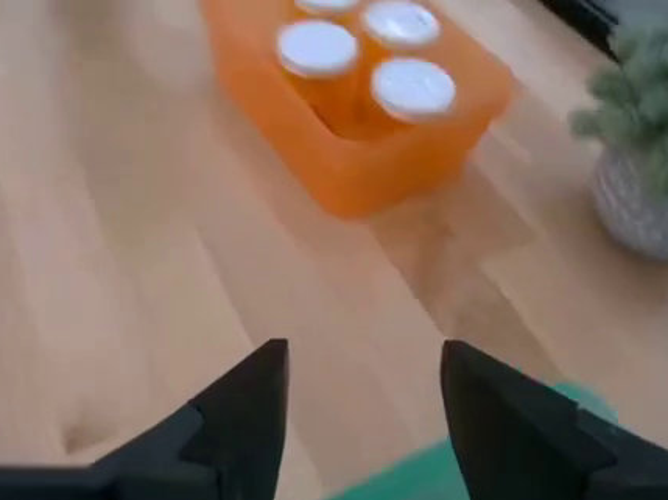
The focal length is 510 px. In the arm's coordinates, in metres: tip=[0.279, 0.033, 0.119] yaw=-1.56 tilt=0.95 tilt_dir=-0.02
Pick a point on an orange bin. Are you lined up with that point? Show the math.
Orange bin: at (358, 172)
Spot straight below the gripper: (327, 493)
Gap right in the image ≈ 0.015 m
Gap up in the image ≈ 0.147 m
Image right, in the arm's axes = (cos(yaw), sin(yaw)) = (cos(-1.56), sin(-1.56)) = (0.011, -1.000)
Image up, in the arm's axes = (-sin(yaw), cos(yaw)) = (1.000, 0.011)
Move = gap right · image right + gap up · image up = 0.015 · (0.011, -1.000) + 0.147 · (1.000, 0.011) = (0.147, -0.013) m
Goal = tip + move = (0.279, 0.033) + (0.147, -0.013) = (0.426, 0.020) m
Length of the move = √(0.147² + (-0.013)²) = 0.148 m
Lined up (within 0.02 m)? 0.148 ≥ 0.02, so no
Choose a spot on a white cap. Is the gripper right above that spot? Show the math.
White cap: at (316, 45)
Spot straight below the gripper: (327, 493)
Gap right in the image ≈ -0.008 m
Gap up in the image ≈ 0.232 m
Image right, in the arm's axes = (cos(yaw), sin(yaw)) = (cos(-1.56), sin(-1.56)) = (0.011, -1.000)
Image up, in the arm's axes = (-sin(yaw), cos(yaw)) = (1.000, 0.011)
Move = gap right · image right + gap up · image up = -0.008 · (0.011, -1.000) + 0.232 · (1.000, 0.011) = (0.232, 0.011) m
Goal = tip + move = (0.279, 0.033) + (0.232, 0.011) = (0.511, 0.044) m
Length of the move = √(0.232² + 0.011²) = 0.232 m
Lined up (within 0.02 m)? 0.232 ≥ 0.02, so no
